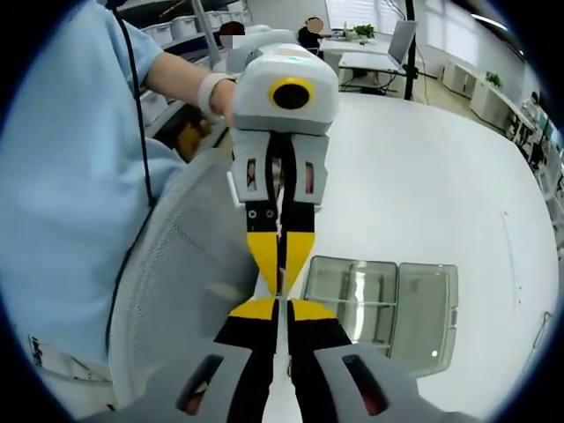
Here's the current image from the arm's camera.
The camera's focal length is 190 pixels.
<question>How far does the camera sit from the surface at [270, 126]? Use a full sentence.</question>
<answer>The surface at [270, 126] appears at a camera distance of 13.0 cm.</answer>
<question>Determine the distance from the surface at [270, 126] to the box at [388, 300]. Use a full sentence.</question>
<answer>distance from the surface at [270, 126] to the box at [388, 300] is roughly 24.7 cm</answer>
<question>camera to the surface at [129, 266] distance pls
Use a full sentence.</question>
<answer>Along the camera's viewing axis, the surface at [129, 266] is 16.4 cm out.</answer>
